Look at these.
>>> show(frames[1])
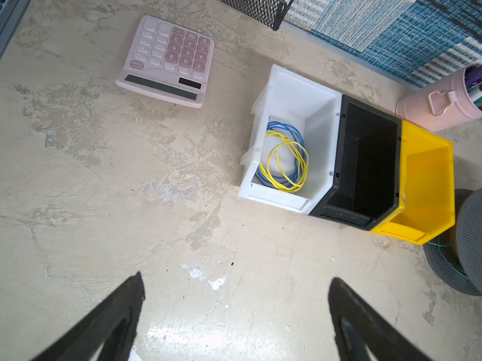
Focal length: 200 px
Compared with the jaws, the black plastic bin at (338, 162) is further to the right in the image.
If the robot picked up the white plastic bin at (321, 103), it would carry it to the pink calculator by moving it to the left in the frame.
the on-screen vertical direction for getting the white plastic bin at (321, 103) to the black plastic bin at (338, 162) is down
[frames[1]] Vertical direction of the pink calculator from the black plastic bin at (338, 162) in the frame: up
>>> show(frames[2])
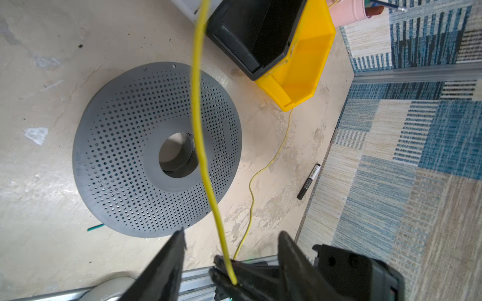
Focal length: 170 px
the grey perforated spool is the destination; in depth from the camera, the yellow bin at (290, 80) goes closer
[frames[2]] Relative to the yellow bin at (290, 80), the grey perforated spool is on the left in the image.
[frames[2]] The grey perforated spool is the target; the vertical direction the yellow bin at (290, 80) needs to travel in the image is down.
